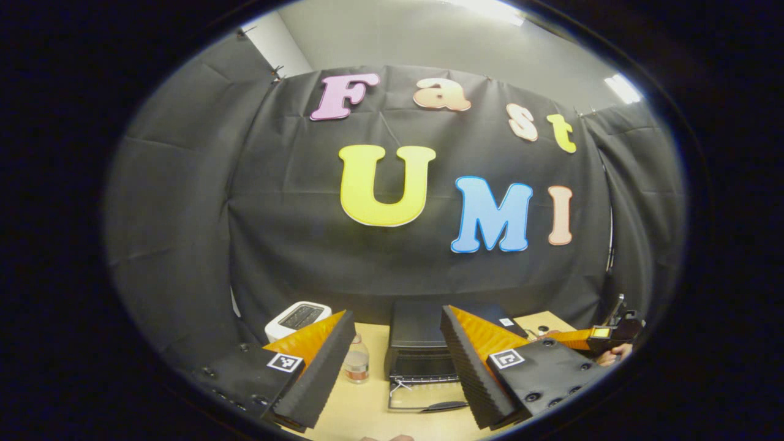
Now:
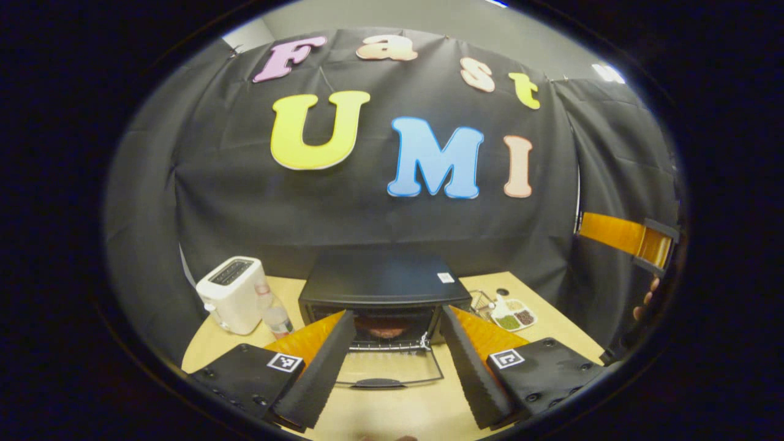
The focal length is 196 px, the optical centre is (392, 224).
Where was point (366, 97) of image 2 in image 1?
[432, 154]
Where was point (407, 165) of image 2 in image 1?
[468, 224]
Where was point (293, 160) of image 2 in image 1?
[365, 216]
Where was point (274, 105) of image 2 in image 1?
[340, 153]
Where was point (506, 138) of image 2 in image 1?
[550, 189]
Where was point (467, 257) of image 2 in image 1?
[516, 301]
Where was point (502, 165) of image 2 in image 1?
[547, 216]
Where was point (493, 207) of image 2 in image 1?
[539, 256]
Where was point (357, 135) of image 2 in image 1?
[426, 195]
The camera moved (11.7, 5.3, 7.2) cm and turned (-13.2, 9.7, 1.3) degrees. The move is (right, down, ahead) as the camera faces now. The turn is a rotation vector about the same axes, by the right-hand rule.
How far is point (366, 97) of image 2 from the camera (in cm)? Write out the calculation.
Same point in image 1: (432, 154)
Lens distortion: too large to triangulate
Estimated depth ≈ 54.9 cm
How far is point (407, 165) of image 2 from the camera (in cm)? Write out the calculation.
Same point in image 1: (468, 224)
Lens distortion: too large to triangulate
Estimated depth ≈ 64.1 cm
